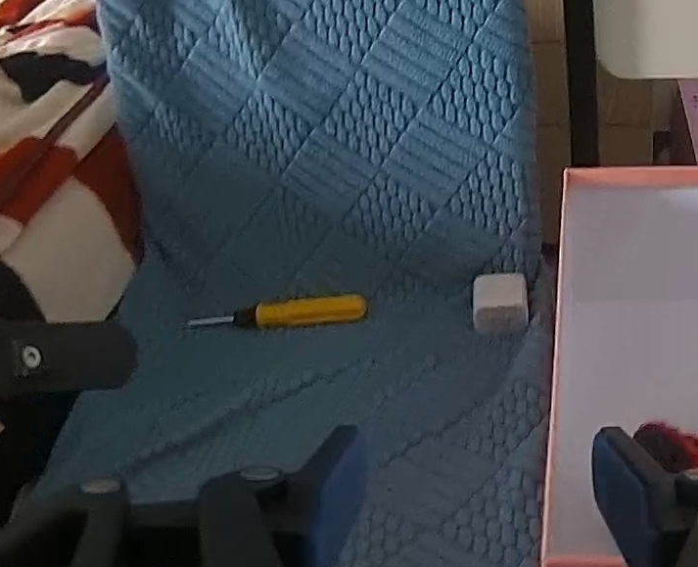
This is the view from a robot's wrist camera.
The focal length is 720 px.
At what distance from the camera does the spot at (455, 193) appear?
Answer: 56.8 centimeters
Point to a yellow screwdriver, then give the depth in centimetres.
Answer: (296, 311), 62.1 centimeters
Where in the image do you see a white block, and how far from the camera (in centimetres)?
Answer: (497, 301), 55.6 centimeters
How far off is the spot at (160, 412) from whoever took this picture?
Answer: 55.9 centimeters
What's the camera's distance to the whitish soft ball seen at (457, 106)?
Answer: I can't answer that: there isn't a whitish soft ball in the photo.
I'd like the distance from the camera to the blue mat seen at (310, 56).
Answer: 54.8 centimeters
